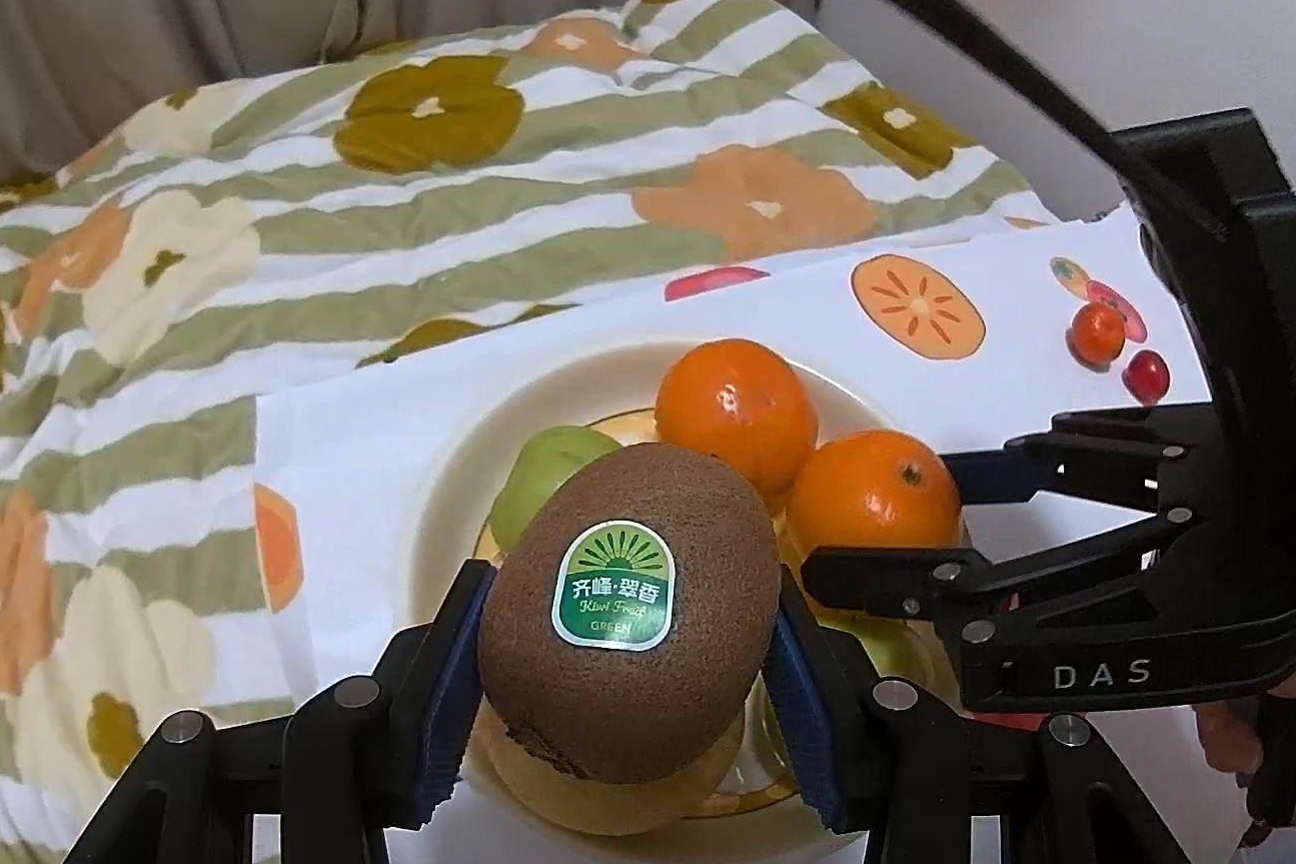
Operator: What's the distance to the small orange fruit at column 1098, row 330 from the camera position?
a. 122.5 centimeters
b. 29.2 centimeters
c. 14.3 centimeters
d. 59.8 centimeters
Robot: b
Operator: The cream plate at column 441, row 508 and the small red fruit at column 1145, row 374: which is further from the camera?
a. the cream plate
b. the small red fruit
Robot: b
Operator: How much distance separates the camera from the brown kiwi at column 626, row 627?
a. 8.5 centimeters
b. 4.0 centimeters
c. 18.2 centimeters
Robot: a
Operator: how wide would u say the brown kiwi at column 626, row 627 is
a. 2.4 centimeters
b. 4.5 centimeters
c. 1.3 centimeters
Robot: b
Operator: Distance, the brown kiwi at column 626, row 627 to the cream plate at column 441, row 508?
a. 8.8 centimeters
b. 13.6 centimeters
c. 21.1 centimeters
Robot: b
